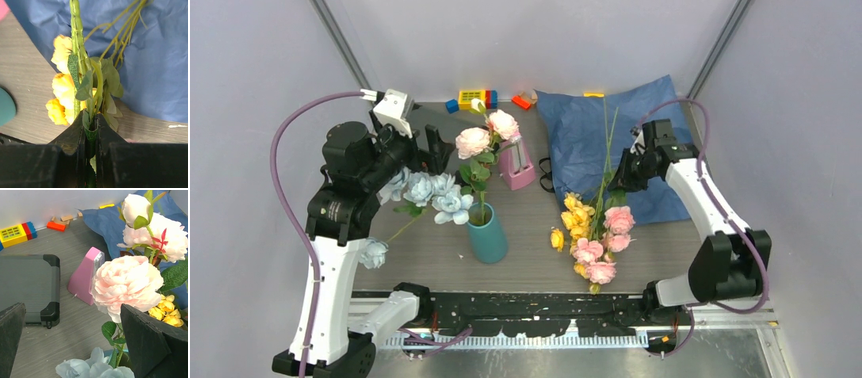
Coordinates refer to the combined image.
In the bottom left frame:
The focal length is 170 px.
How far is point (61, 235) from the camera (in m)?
0.707
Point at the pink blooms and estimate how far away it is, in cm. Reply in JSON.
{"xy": [127, 282], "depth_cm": 17.0}
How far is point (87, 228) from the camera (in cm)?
73.6
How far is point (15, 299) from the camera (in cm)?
46.2
